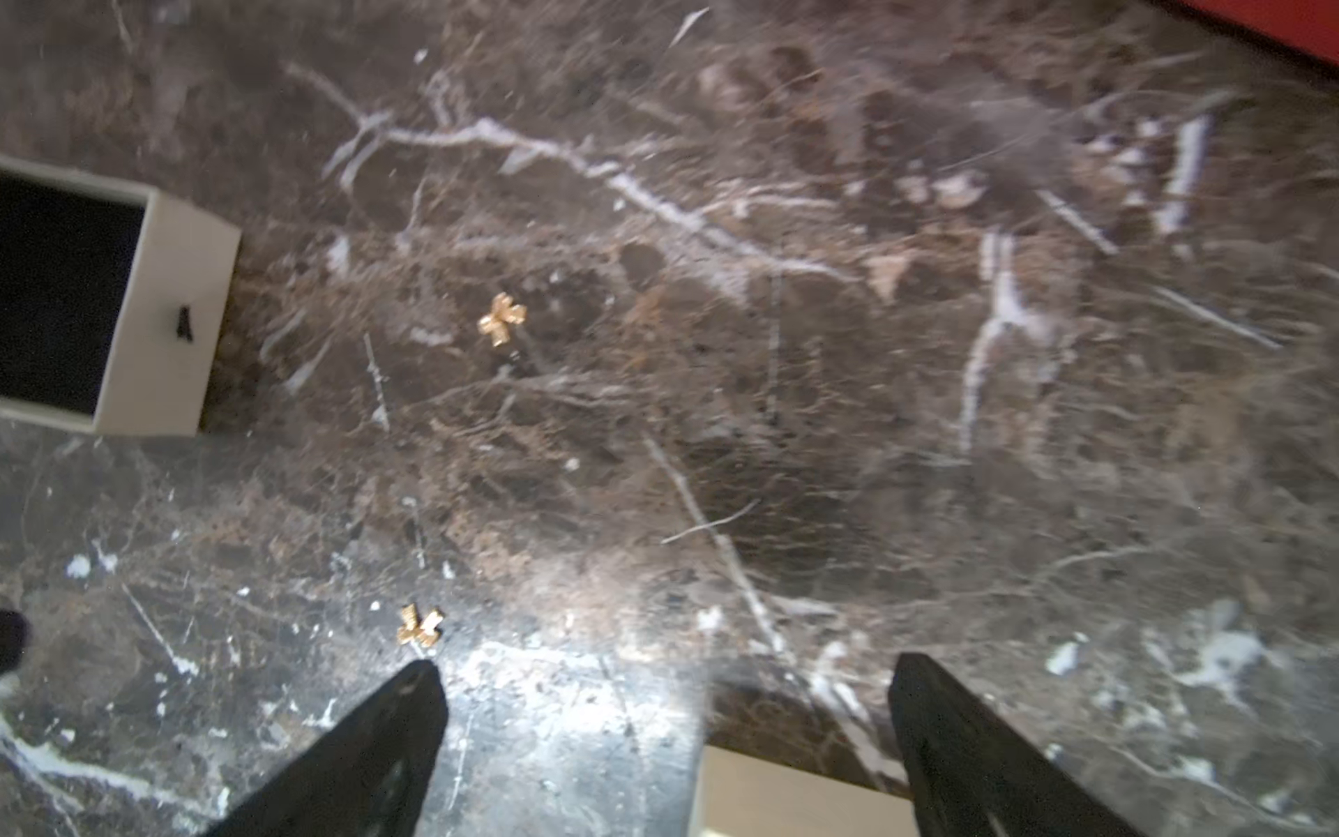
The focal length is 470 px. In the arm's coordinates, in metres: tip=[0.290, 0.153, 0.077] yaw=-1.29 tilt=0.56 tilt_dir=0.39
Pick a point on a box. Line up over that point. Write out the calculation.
Box: at (114, 257)
Where the gripper would land: (683, 594)
Error right in the image: about -0.185 m
Error up in the image: about 0.102 m
Image right, in the arm's axes = (cos(yaw), sin(yaw)) = (cos(-1.29), sin(-1.29)) = (0.277, -0.961)
Image up, in the arm's axes = (-sin(yaw), cos(yaw)) = (0.961, 0.277)
Move = error right * image right + error up * image up = -0.185 * (0.277, -0.961) + 0.102 * (0.961, 0.277) = (0.047, 0.206) m
Goal = tip + move = (0.290, 0.153) + (0.047, 0.206) = (0.337, 0.359) m
Distance to move = sqrt(0.047^2 + 0.206^2) = 0.211 m
Lined up to begin with (within 0.02 m)? 0.211 >= 0.02, so no
